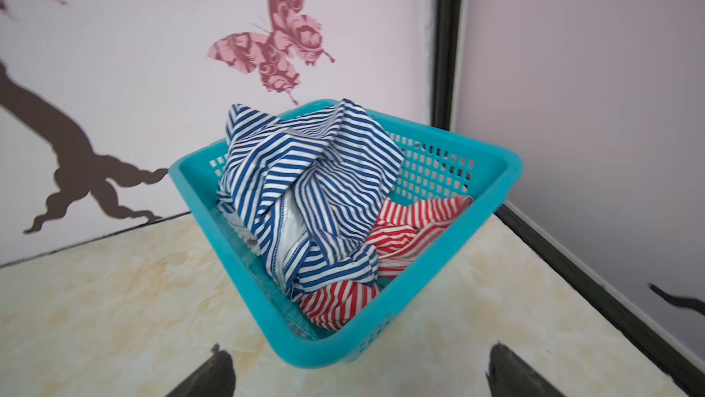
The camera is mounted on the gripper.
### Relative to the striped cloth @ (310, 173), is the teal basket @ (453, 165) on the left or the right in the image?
Right

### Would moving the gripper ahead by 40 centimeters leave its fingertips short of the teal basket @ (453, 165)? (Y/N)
N

